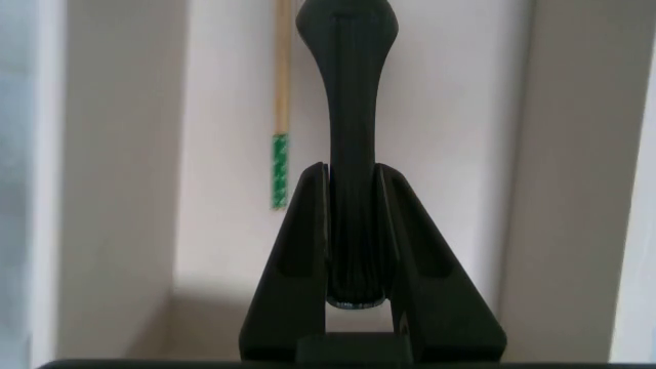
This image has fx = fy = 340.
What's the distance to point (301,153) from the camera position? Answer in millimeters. The depth is 354mm.
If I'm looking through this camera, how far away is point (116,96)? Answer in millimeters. Approximately 273mm.
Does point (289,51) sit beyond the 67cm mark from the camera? No.
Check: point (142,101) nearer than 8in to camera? No.
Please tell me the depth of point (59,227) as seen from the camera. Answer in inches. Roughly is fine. Around 9in.
